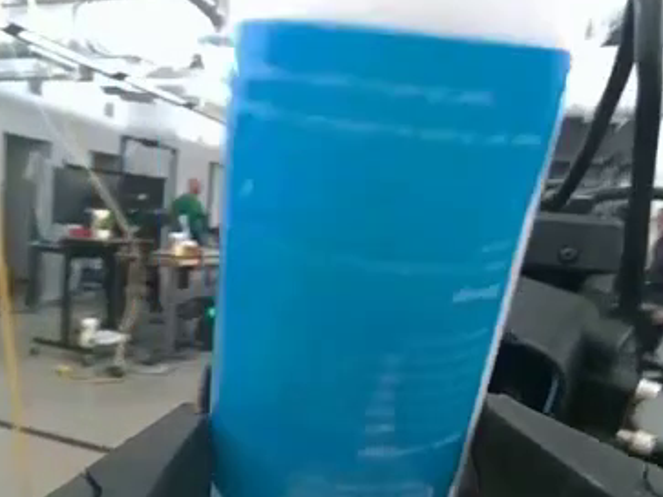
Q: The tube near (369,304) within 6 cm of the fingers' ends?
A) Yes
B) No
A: A)
